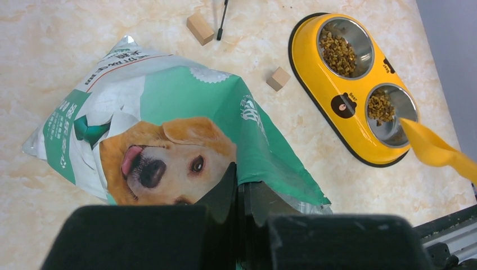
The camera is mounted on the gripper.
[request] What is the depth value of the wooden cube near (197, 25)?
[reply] Roughly 17.4 in.
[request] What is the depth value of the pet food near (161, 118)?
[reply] Roughly 7.8 in.
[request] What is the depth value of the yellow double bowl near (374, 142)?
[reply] Roughly 19.2 in.
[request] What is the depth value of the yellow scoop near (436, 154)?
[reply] Roughly 15.2 in.
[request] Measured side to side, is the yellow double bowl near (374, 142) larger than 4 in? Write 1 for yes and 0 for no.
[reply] 1
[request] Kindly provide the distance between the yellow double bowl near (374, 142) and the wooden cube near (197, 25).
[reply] My estimate is 16.2 in.
